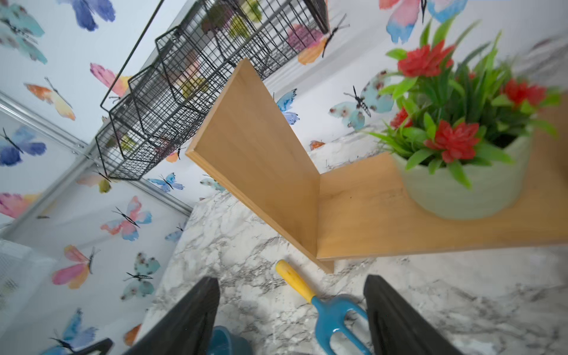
The glossy blue plastic rake seen at 332,309 — left of the gripper or not? Return JSON.
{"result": false}
How far ahead, along the approach direction, is the glossy blue plastic rake seen at 332,309 from the gripper fingers, in meters? Return JSON.
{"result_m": 0.120}
In the camera on the hand, the glossy blue plastic rake seen at 332,309 is how much up or down from the gripper center line, in meters? Return JSON. Use signs: + is down.
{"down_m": 0.209}
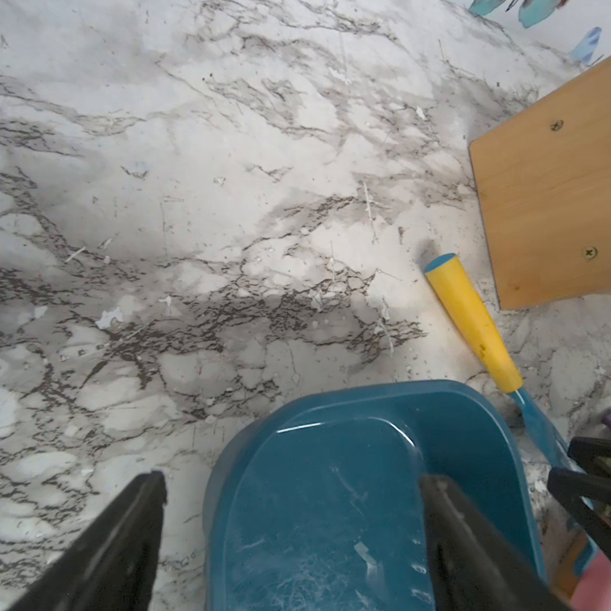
The yellow handle seen at 445,273 — left of the gripper or not? Return JSON.
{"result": false}
How far ahead, along the approach direction, is the yellow handle seen at 445,273 from the gripper fingers, in meters? Return JSON.
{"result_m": 0.186}
